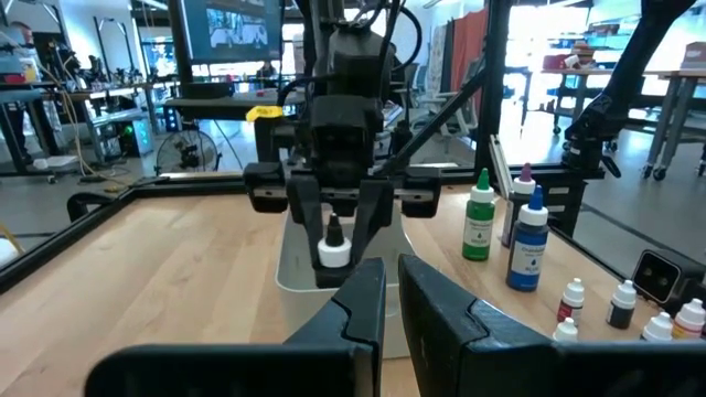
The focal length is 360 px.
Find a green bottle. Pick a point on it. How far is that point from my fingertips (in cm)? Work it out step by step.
Where the fingertips would meet: pixel (389, 265), depth ≈ 11.0 cm
Green bottle: pixel (479, 207), depth ≈ 45.0 cm
Forward = object depth − fingertip depth = 45.0 − 11.0 = 34.0 cm
Right of the fingertips ≈ 14.5 cm
Down from the fingertips ≈ -1.2 cm
Distance = √(forward² + right² + down²) = √(34.0² + 14.5² + (-1.2)²) = 37.0 cm
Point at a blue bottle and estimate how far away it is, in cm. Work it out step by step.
Location: (531, 233)
Opposite edges: (518, 290), (540, 185)
Size in pixels = √((540 − 518)² + (290 − 185)²) = 107 px
Physical size ≈ 12.1 cm
Distance = focal length × physical size ÷ size in pixels = 360 × 12.1 ÷ 107 = 40.7 cm
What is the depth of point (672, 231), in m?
2.436
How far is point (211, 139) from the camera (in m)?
3.430
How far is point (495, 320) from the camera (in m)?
0.065
